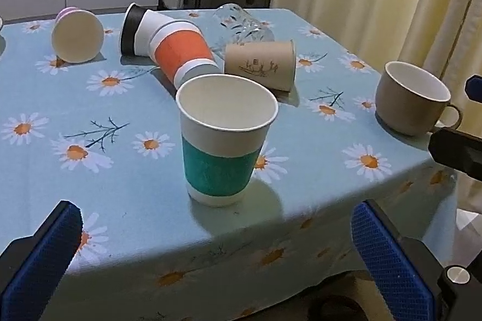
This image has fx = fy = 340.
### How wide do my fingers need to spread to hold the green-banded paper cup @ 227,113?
about 0.060 metres

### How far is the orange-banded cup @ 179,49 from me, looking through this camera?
about 0.392 metres

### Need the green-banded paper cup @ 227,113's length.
about 0.105 metres

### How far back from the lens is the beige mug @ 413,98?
about 0.360 metres

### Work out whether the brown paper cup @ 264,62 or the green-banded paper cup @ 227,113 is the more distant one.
the brown paper cup

